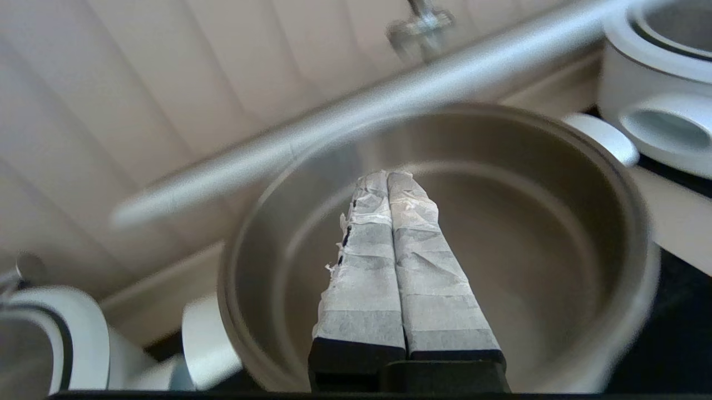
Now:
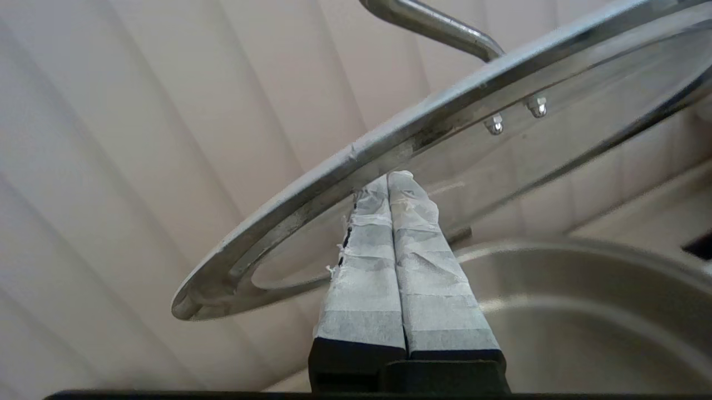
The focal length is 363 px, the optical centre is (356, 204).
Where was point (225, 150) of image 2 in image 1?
out of view
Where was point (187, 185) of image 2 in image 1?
[52, 22]
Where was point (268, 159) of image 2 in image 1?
out of view
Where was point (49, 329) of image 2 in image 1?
out of view
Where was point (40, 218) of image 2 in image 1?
out of view
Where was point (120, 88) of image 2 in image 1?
out of view
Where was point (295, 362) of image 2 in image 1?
[206, 233]
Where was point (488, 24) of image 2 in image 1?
out of view
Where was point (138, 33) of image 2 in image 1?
out of view
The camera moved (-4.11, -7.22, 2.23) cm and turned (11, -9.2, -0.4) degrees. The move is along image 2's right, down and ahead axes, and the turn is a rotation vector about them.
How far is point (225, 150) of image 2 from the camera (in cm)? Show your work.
Match in image 1: out of view, so can't triangulate
Depth by eye ≈ 32.9 cm
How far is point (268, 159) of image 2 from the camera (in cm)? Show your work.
Match in image 1: out of view, so can't triangulate
Depth by eye ≈ 34.4 cm
